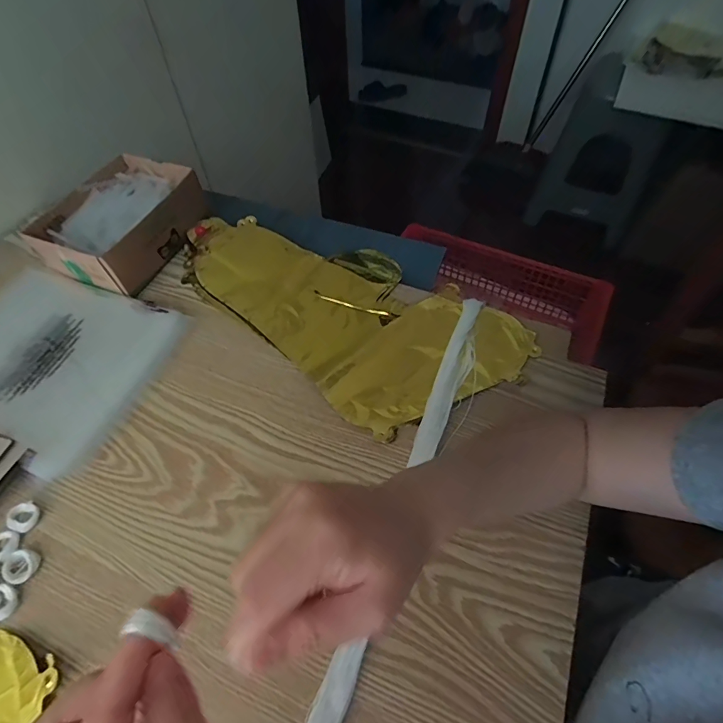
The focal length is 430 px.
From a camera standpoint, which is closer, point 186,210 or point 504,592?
point 504,592

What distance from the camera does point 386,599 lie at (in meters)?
0.180

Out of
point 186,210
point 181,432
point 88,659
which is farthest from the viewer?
point 186,210

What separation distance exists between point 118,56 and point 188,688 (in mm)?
958

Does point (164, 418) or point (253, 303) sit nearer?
point (164, 418)

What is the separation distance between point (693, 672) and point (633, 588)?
10.95 inches

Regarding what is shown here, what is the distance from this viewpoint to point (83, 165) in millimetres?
867

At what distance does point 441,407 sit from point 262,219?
0.448 metres

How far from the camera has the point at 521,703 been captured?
30.8cm

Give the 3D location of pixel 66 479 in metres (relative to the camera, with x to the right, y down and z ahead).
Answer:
(-0.279, 0.112, 0.406)

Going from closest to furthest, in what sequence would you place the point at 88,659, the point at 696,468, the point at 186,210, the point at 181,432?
1. the point at 696,468
2. the point at 88,659
3. the point at 181,432
4. the point at 186,210

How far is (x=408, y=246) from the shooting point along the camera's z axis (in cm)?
62.4

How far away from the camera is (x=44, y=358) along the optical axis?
47.6cm

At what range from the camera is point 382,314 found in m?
0.505

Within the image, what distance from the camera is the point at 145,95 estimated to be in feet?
2.630

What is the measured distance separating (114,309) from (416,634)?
472mm

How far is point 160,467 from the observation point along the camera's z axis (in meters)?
0.413

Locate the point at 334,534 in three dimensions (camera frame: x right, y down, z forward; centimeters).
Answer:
(-1.1, 6.8, 17.0)

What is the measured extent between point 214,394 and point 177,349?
76 mm

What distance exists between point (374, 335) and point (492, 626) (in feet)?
0.968

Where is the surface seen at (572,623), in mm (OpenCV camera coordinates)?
(164, 204, 334)

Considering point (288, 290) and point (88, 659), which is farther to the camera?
point (288, 290)

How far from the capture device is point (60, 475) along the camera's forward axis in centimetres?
40.8
